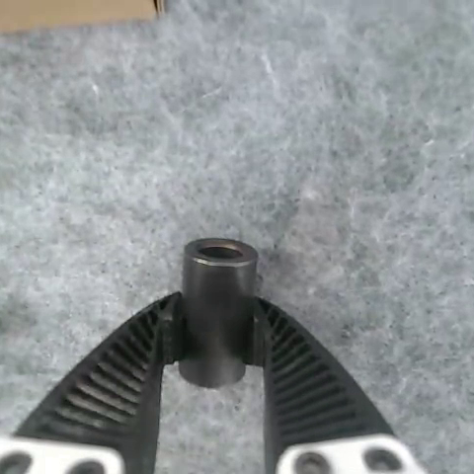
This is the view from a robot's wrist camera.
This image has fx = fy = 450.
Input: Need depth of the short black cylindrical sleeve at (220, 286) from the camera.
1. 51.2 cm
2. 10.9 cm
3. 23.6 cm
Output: 2
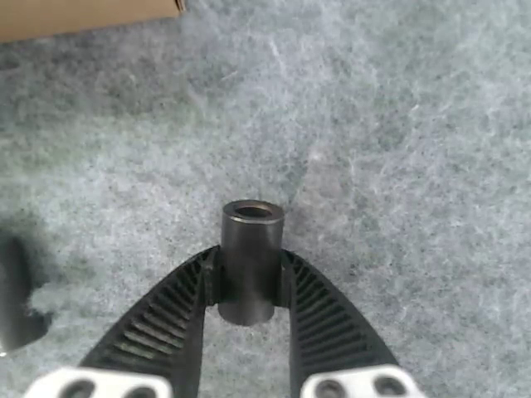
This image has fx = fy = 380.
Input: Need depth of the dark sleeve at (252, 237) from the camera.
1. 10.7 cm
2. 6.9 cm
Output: 1
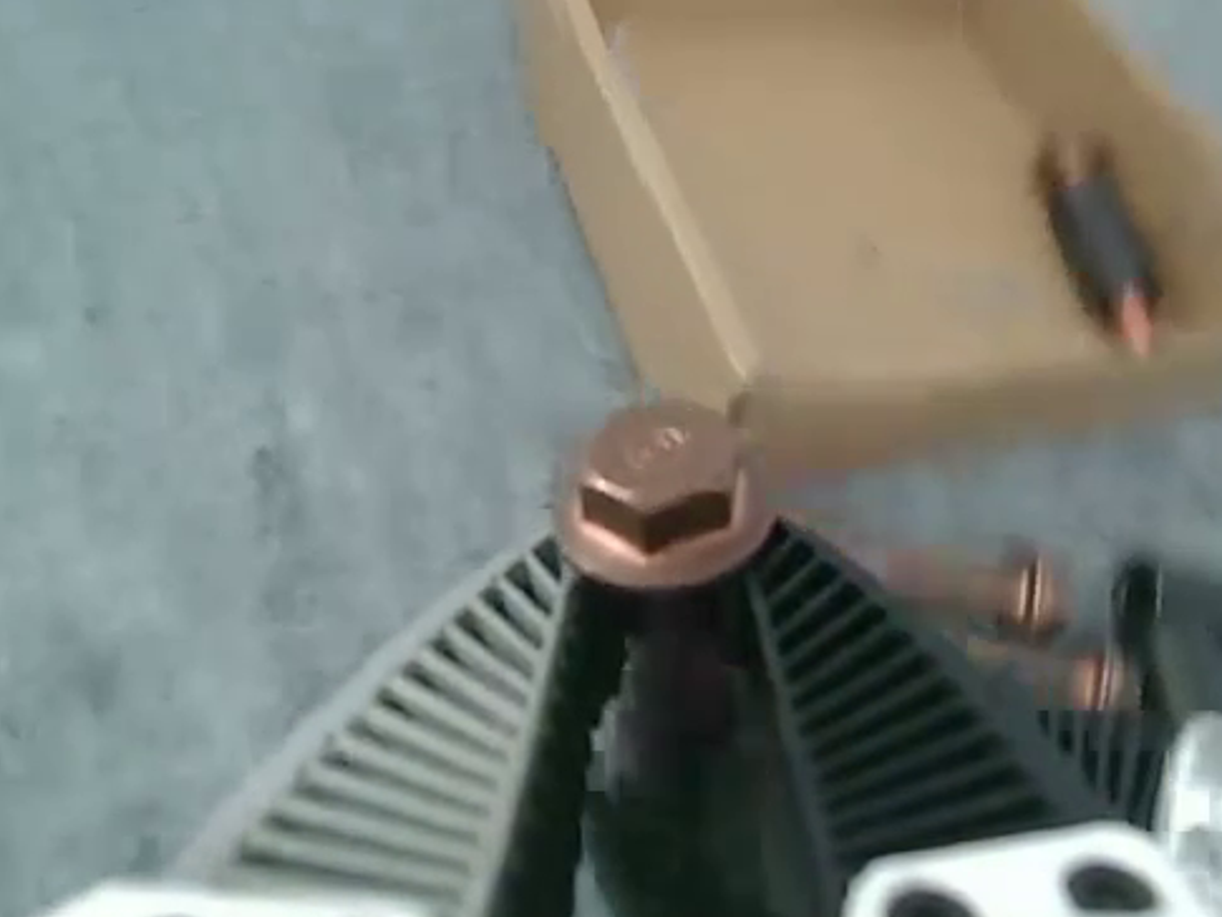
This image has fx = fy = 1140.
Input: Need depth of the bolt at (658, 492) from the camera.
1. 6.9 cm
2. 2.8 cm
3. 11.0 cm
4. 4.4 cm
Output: 3
